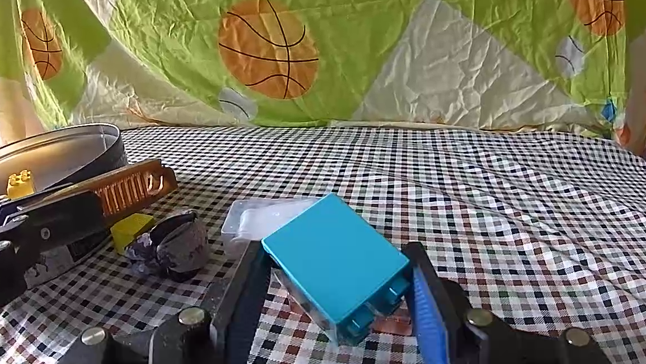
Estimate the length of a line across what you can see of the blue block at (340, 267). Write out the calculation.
True size ~ 4.3 cm
Edges: (295, 217), (383, 315)
Size in the image = sqrt((383 - 295)**2 + (315 - 217)**2) = 132 px
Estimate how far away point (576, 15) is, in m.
0.42
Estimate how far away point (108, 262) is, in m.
0.22
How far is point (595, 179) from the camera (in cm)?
35.0
